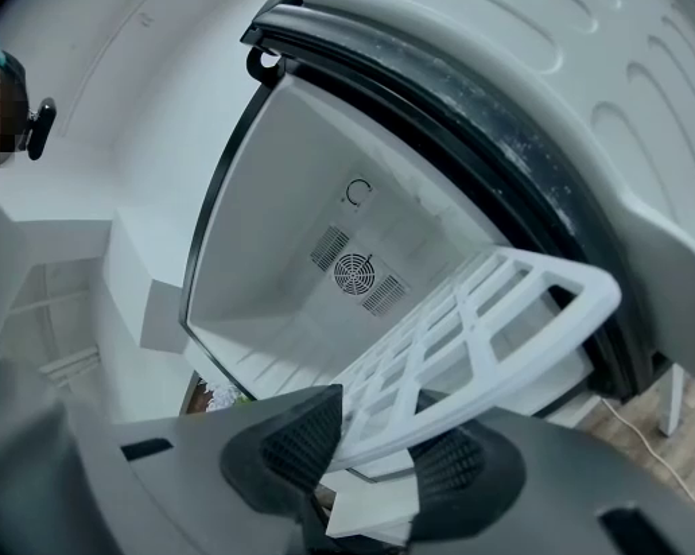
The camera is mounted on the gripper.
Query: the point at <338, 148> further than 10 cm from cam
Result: yes
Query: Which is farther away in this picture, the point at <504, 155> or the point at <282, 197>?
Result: the point at <282, 197>
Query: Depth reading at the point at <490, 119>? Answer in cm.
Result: around 6.5 cm
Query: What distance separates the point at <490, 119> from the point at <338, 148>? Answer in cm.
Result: around 24.3 cm
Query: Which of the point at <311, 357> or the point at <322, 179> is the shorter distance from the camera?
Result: the point at <322, 179>
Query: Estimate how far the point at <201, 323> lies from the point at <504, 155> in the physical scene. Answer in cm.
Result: around 42.1 cm
